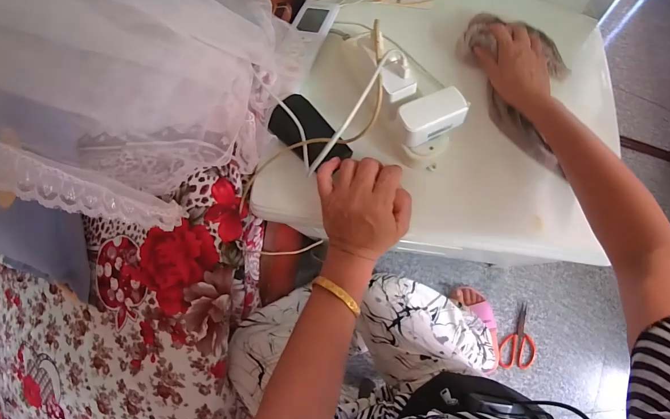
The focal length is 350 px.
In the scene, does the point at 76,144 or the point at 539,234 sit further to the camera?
the point at 76,144

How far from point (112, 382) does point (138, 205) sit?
31.9 centimetres

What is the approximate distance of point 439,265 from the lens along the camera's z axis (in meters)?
0.82

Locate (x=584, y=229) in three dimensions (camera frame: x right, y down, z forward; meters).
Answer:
(0.286, 0.018, 0.329)

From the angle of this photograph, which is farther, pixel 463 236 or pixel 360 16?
pixel 360 16

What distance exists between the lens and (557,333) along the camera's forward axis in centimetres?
73.8

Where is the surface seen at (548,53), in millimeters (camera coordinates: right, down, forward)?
(285, -222, 381)

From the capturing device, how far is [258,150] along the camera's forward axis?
39.1 centimetres

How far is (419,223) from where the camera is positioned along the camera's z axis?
0.36 meters

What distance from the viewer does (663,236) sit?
0.19 m

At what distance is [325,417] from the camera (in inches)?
10.53

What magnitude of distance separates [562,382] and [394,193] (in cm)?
80.9

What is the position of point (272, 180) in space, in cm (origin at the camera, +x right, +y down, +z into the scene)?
(-7.2, -3.3, 39.6)

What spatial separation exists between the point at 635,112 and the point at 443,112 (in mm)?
1031

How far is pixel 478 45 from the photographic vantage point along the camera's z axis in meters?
0.37

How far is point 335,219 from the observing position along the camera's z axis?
1.151ft

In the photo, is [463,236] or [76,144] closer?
[463,236]

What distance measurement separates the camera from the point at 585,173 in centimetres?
26.9

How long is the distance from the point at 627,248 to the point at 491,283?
0.61 m

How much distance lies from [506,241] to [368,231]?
15.2cm

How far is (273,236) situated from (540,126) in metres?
0.45
